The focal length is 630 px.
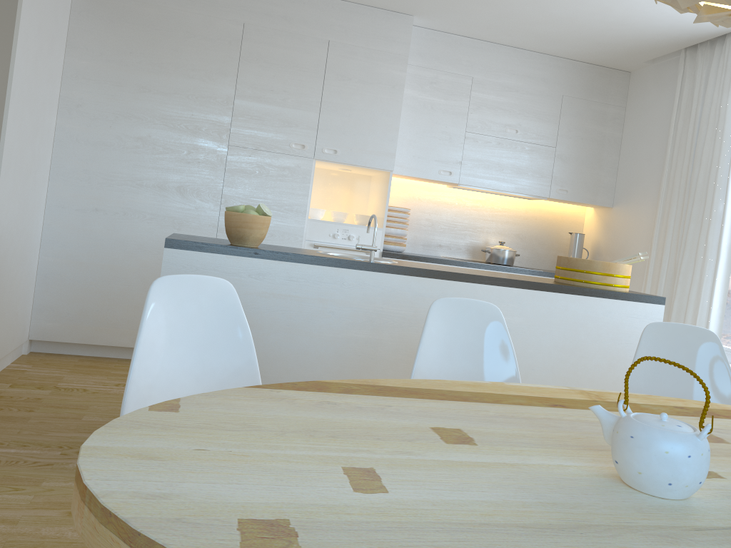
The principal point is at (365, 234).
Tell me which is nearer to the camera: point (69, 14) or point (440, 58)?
point (69, 14)

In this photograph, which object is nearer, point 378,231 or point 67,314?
point 67,314

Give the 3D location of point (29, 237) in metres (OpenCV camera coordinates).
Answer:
(-2.04, 0.02, 3.84)

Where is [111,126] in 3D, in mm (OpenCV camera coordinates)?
(-1680, -712, 4181)

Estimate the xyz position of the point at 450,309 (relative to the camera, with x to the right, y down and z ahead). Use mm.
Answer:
(288, 254, 2130)

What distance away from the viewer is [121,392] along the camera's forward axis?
357cm

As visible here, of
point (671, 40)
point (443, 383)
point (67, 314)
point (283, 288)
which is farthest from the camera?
point (671, 40)

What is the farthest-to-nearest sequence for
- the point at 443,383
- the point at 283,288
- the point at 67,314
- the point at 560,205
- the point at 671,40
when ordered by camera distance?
the point at 560,205 → the point at 671,40 → the point at 67,314 → the point at 283,288 → the point at 443,383

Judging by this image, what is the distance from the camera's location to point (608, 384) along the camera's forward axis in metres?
3.09

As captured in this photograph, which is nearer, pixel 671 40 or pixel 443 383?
pixel 443 383

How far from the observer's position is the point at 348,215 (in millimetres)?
5180

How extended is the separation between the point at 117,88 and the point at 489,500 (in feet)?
13.1

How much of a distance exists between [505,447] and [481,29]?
4.14 metres

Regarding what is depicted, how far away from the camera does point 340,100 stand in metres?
4.54

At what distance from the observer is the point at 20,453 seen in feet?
8.47

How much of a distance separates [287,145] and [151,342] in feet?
9.73

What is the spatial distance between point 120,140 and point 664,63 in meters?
4.09

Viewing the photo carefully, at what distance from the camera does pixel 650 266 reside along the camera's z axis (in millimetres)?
4670

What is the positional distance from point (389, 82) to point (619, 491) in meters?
3.94

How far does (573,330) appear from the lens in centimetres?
303

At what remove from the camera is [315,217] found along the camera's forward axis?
4.81m

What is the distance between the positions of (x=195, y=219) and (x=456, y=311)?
2.67m

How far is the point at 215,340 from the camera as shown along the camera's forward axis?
1.78 meters
